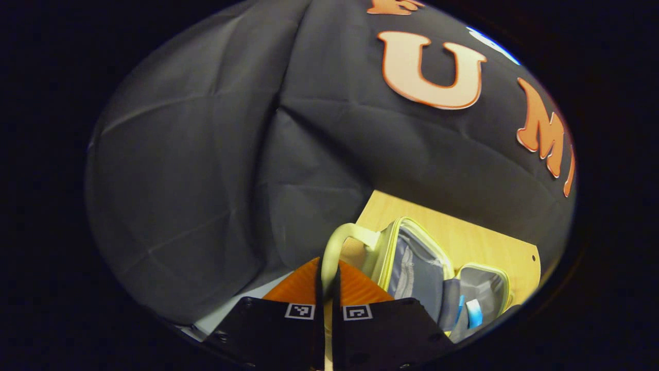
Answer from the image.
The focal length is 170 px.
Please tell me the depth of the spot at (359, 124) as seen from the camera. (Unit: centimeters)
46.5
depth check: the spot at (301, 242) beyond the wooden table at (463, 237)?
Yes
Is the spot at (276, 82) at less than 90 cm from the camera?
Yes
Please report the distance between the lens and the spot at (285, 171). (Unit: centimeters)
59.1
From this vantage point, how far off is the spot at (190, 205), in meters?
0.316
